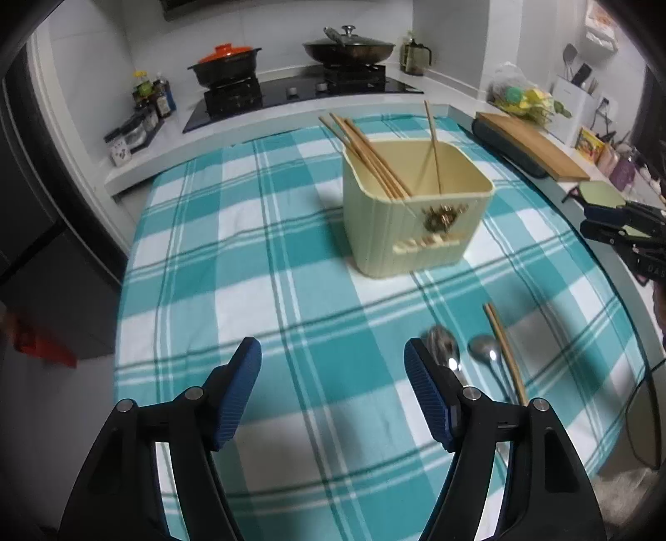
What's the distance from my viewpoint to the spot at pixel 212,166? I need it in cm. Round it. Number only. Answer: 50
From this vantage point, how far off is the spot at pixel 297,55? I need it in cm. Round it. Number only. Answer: 80
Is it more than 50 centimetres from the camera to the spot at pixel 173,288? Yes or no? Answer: No.
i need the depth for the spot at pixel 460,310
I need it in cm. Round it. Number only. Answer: 29
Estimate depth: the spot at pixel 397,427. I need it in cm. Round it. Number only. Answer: 22
